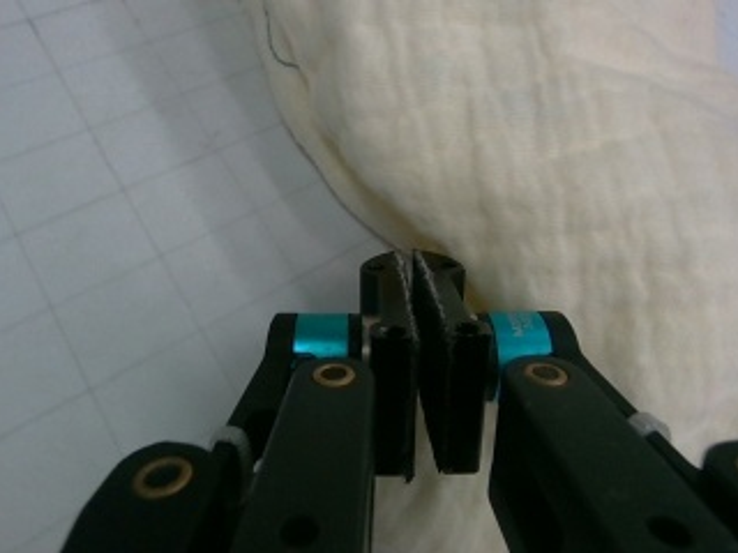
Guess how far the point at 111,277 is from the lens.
It's 4.2 in away.
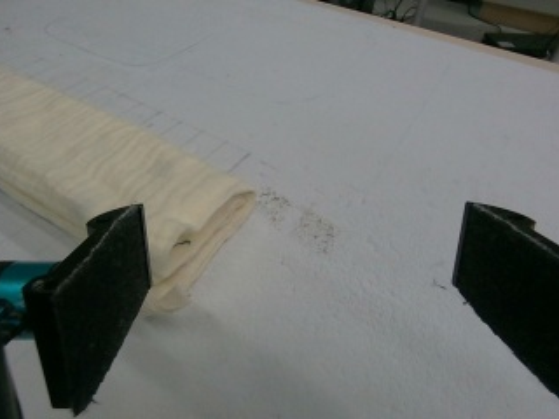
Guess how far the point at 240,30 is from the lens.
It's 14.7 in away.
